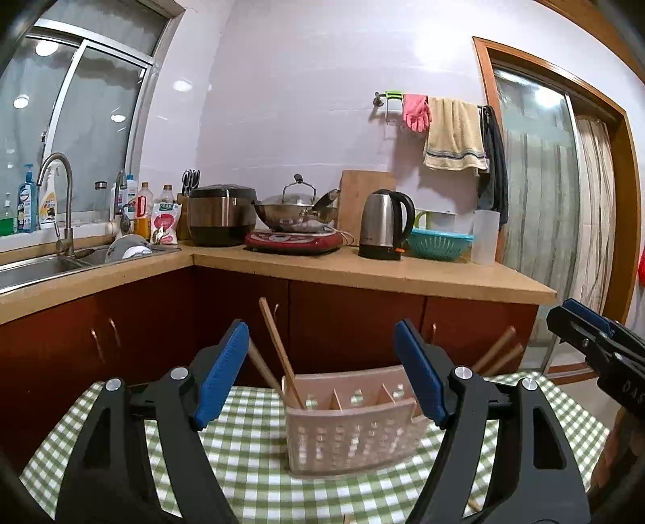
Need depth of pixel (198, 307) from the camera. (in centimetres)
about 78.8 centimetres
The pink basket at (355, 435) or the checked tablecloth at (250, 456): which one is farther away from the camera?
the checked tablecloth
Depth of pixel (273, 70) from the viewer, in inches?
about 44.9 inches
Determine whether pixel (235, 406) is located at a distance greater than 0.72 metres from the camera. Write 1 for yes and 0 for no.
0
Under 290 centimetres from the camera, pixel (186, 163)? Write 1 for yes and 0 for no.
1
